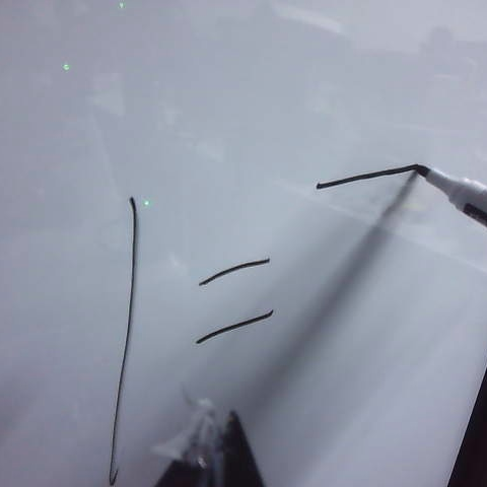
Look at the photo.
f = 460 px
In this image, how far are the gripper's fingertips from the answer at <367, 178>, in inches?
5.8 in.
